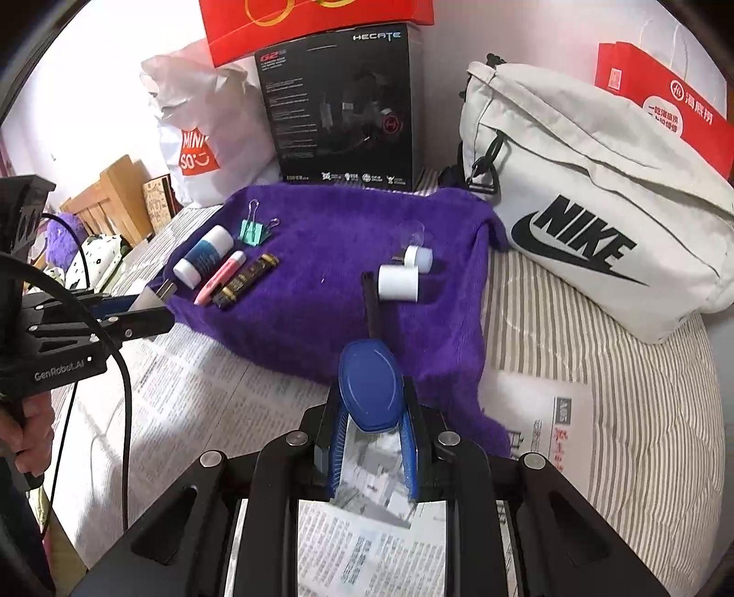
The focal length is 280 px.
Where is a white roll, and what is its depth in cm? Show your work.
Location: (396, 280)
Edge pixels: (378, 282), (417, 283)
Apparent size = sqrt((417 - 378)^2 + (283 - 282)^2) = 39 px
Physical size ≈ 3.1 cm
Distance from the camera = focal length * physical size / apparent size = 280 * 3.1 / 39 = 22.3 cm
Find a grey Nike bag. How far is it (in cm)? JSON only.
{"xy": [602, 195], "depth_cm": 15.9}
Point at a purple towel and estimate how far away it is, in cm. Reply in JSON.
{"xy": [294, 324], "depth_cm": 23.2}
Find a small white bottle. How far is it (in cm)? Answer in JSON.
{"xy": [207, 253], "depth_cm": 27.2}
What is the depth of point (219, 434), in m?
0.179
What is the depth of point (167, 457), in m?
0.163
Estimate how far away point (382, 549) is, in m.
0.126
